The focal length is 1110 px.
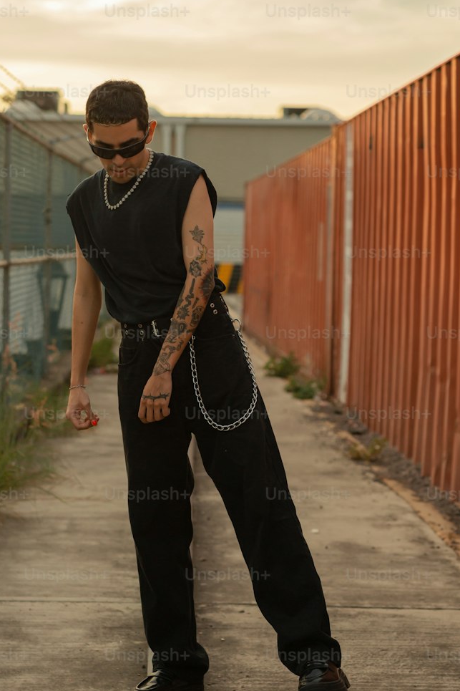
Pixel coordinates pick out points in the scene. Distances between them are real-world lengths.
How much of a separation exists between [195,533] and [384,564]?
114 cm

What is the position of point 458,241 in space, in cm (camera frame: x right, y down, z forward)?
(140, -64, 686)

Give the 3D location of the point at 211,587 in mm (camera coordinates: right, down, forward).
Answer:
(-88, 1124, 5248)

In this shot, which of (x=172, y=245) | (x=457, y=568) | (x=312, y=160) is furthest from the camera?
(x=312, y=160)

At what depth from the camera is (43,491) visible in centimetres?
708

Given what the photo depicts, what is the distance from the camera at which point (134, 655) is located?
4.37 m

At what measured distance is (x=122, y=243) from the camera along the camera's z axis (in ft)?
11.6

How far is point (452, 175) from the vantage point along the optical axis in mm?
6987

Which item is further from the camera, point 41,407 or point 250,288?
point 250,288

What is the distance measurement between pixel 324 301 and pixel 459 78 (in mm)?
5443

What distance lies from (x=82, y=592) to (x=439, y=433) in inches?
117

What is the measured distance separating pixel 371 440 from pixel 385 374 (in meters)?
0.62

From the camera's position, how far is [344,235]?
10793 mm

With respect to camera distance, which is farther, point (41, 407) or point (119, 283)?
point (41, 407)

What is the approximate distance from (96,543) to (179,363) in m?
2.70

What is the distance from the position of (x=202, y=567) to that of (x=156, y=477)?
6.90ft

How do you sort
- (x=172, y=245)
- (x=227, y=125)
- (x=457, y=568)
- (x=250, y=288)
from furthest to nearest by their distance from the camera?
1. (x=227, y=125)
2. (x=250, y=288)
3. (x=457, y=568)
4. (x=172, y=245)

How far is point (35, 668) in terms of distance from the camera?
165 inches

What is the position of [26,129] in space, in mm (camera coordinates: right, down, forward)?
(-1700, -1794, 9112)

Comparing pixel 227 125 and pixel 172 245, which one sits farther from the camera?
pixel 227 125

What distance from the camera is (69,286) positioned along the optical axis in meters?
16.1

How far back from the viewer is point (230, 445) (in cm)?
353

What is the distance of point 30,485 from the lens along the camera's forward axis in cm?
725
